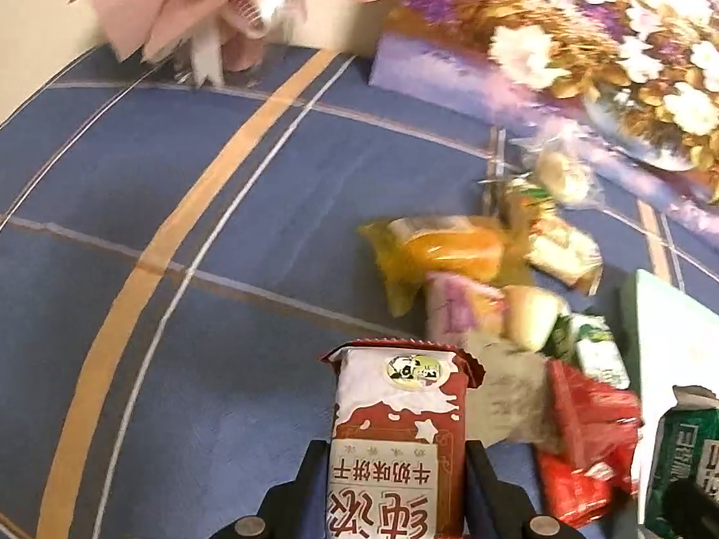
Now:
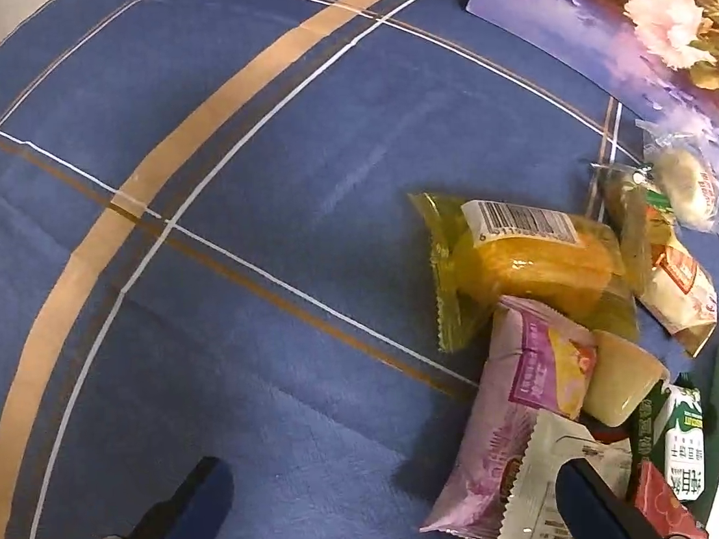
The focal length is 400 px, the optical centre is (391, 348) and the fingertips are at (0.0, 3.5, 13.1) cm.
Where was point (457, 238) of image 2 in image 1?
[390, 245]
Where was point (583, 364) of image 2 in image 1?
[494, 305]
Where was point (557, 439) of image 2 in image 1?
[484, 347]
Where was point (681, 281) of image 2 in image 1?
[558, 240]
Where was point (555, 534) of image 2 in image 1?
[503, 410]
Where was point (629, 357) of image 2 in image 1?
[529, 298]
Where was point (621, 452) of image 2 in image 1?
[539, 357]
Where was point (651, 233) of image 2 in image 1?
[527, 213]
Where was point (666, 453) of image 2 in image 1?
[581, 358]
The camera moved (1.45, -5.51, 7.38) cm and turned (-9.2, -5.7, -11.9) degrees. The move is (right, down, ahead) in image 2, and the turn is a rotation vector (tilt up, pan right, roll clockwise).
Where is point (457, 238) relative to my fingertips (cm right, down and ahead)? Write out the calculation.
In image 1: (390, 245)
Lens distortion: small
Corrected for the turn = (390, 245) rotated by (9.2, 5.7, 11.9) degrees = (460, 179)
Parallax in y = 179 - 238 = -59 px
Pixels from centre = 179 - 348 = -169 px
Depth = (focal length * move down - pixels from centre * move ahead) / parallax = (400 * (-5.51) - (-169) * 7.38) / (-59) = (-2204 - (-1247.22)) / (-59) = -956.78 / (-59) = 16.2 cm
Right of the camera ~ 2.7 cm
Down from the camera ~ -4.6 cm
Offset = (right, down, depth) - fingertips = (2.7, -4.6, 16.2) - (0.0, 3.5, 13.1) = (2.7, -8.1, 3.1) cm
Is that point where the fingertips would close? no
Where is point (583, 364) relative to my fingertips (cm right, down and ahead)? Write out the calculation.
In image 1: (494, 305)
Lens distortion: large, but it mostly cancels out here
Corrected for the turn = (494, 305) rotated by (9.2, 5.7, 11.9) degrees = (555, 264)
Parallax in y = 264 - 364 = -100 px
Pixels from centre = 264 - 348 = -84 px
Depth = (focal length * move down - pixels from centre * move ahead) / parallax = (400 * (-5.51) - (-84) * 7.38) / (-100) = (-2204 - (-619.92)) / (-100) = -1584.08 / (-100) = 15.8 cm
Right of the camera ~ 8.2 cm
Down from the camera ~ 0.7 cm
Offset = (right, down, depth) - fingertips = (8.2, 0.7, 15.8) - (0.0, 3.5, 13.1) = (8.2, -2.8, 2.7) cm
Is that point where the fingertips would close? no
